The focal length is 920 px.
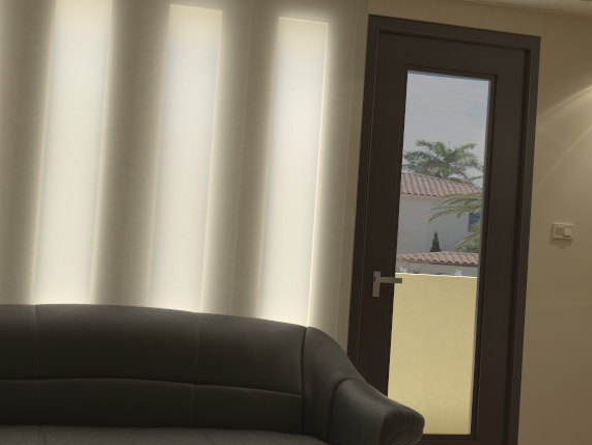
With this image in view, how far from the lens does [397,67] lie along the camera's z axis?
4850 mm

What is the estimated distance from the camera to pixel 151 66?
4386 millimetres

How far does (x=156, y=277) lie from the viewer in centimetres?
440

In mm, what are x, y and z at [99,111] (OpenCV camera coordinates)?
(-937, -528, 4306)

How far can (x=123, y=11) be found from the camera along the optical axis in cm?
434

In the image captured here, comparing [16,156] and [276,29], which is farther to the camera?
[276,29]

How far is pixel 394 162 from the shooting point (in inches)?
191

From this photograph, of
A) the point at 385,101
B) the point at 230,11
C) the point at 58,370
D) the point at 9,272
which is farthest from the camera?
the point at 385,101

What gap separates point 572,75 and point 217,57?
2.01m

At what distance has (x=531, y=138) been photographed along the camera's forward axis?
5080 millimetres

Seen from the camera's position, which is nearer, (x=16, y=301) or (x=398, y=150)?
(x=16, y=301)

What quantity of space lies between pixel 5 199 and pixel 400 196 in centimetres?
203

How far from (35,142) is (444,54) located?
7.18 feet

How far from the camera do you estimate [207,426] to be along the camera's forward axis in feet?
13.2

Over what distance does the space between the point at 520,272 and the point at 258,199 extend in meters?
1.52

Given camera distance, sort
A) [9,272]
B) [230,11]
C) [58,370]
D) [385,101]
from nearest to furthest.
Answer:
1. [58,370]
2. [9,272]
3. [230,11]
4. [385,101]

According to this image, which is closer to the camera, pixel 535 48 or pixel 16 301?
pixel 16 301

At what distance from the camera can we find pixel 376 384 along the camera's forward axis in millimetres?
4821

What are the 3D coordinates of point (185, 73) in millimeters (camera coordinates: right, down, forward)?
(-541, -728, 4439)

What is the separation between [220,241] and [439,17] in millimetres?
1662

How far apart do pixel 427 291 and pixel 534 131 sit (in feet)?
3.45

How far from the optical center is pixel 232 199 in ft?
14.8

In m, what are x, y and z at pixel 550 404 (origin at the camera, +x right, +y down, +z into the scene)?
(1.36, 0.98, 5.12)
